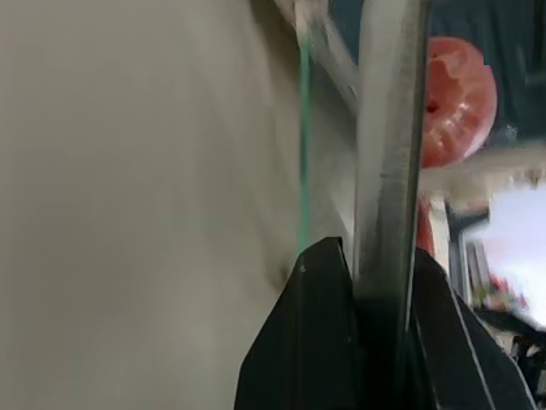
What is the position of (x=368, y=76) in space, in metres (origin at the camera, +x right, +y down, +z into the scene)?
(0.012, -0.017, 0.066)

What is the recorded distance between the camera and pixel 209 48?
21.3 centimetres

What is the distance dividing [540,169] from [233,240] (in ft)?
1.024

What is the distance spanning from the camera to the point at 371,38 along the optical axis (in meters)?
0.066

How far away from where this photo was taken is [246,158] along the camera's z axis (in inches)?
8.90

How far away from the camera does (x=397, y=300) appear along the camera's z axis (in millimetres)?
64

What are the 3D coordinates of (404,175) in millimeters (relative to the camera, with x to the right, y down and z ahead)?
(16, -4, 63)

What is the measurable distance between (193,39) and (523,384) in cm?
18.0

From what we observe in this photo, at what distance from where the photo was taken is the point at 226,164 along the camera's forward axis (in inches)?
8.47

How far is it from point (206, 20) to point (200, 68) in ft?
0.071

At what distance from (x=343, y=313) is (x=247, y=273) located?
154 millimetres

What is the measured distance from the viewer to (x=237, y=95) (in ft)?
0.738

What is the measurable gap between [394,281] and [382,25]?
0.033m

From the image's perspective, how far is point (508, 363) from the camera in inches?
2.44

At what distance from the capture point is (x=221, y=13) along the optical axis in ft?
0.727

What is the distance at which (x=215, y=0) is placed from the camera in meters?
0.218

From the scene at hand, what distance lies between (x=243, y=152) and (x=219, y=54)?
0.139ft

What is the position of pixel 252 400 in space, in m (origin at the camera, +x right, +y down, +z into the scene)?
(-0.002, 0.023, 0.061)
